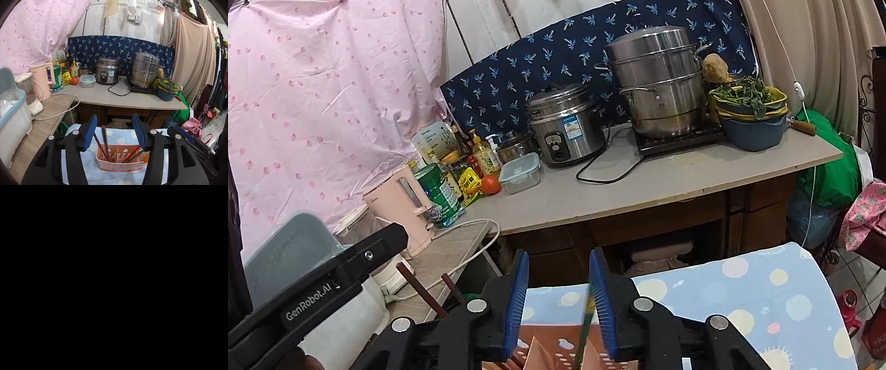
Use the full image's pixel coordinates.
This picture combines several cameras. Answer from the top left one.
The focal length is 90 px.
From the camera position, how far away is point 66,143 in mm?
57

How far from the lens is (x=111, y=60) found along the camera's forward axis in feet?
2.57

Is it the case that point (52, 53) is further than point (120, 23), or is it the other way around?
point (120, 23)

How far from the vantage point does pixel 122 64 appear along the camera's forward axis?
1.07m

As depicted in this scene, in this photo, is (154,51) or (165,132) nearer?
(165,132)

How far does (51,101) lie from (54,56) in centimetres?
58.4

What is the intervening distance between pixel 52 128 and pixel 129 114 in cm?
65.0

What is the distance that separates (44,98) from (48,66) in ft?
0.75

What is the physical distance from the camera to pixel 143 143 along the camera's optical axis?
0.07 m

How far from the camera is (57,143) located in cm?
6.0

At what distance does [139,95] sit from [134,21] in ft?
3.15

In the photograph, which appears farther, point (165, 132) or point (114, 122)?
point (114, 122)

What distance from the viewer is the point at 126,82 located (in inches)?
39.40

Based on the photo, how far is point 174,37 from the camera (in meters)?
0.80

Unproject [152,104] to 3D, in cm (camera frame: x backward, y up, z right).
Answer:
(-66.4, -10.1, 31.0)

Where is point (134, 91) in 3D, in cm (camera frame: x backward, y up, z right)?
(-82.2, 0.8, 18.9)

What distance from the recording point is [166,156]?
0.29m
